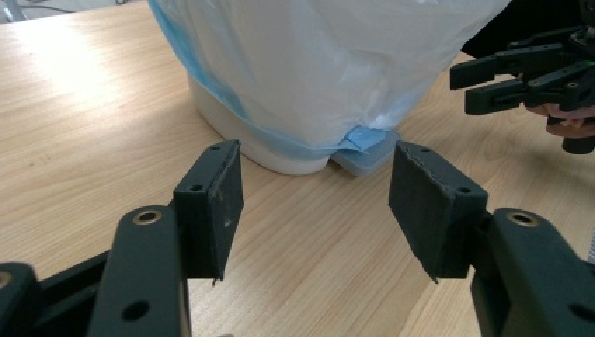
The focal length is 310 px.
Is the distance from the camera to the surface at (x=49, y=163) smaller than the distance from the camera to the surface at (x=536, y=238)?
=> No
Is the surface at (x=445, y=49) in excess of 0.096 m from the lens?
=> Yes
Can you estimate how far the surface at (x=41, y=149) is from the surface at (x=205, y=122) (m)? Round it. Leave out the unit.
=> 0.13
